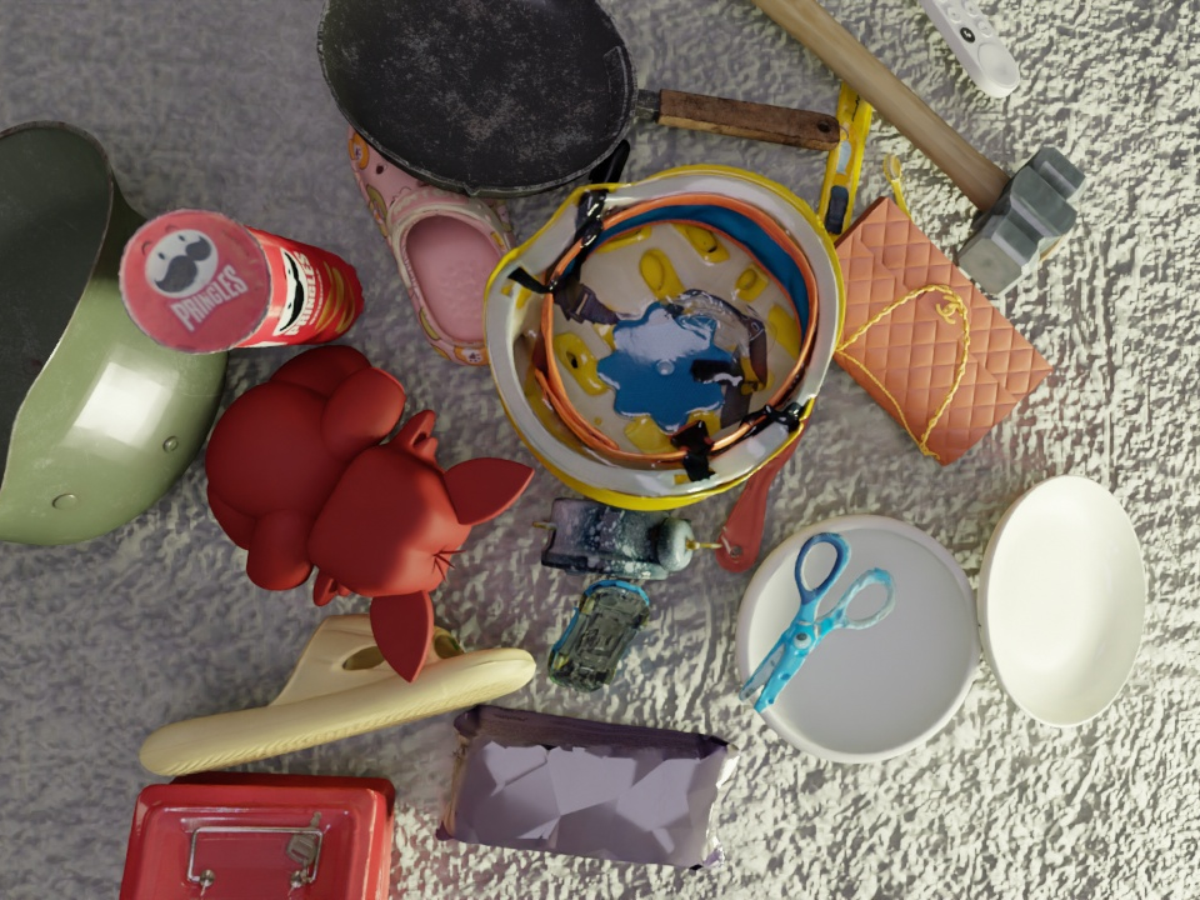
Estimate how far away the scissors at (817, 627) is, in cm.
78.6
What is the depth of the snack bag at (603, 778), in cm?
81.7
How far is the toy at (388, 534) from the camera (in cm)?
73.9
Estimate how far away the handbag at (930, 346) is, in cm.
82.2
